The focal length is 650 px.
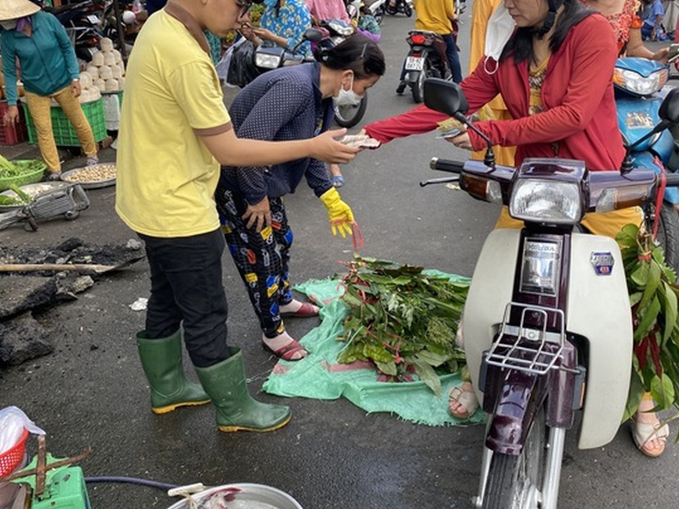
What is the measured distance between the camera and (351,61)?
2.85m

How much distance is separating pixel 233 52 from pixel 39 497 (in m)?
5.49

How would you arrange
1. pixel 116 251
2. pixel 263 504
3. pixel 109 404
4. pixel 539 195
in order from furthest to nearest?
1. pixel 116 251
2. pixel 109 404
3. pixel 263 504
4. pixel 539 195

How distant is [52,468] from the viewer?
7.16ft

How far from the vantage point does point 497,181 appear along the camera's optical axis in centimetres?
213

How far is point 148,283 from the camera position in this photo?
14.3 feet

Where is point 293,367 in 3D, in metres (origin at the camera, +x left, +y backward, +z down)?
(0.24, -3.43, 0.59)

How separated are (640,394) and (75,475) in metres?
2.08

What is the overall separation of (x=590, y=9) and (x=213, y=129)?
57.6 inches

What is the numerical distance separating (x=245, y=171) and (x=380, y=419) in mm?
1303

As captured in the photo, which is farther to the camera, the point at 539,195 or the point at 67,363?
the point at 67,363

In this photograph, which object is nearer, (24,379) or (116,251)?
(24,379)

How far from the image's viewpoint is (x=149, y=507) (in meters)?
2.61

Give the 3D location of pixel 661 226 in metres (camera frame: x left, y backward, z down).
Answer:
(-1.93, -3.79, -0.16)

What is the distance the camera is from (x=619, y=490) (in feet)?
8.48

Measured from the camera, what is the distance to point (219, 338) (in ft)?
8.99

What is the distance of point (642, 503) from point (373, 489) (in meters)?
1.05

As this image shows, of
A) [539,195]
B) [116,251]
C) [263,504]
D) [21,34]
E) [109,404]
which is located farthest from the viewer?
[21,34]

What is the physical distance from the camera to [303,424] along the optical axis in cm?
305

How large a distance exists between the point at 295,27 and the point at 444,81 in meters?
5.53

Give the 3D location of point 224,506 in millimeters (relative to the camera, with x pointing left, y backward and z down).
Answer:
(367, -2133, 808)

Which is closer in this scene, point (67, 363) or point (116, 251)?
point (67, 363)

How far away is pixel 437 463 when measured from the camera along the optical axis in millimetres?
2773
